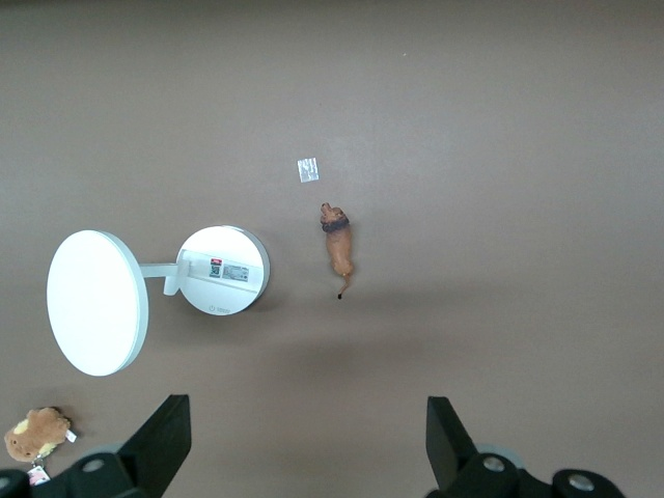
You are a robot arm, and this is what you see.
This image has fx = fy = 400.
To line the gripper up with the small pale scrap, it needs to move 3cm to the left.
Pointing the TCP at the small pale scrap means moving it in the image up.
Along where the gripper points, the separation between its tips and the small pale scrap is 39cm.
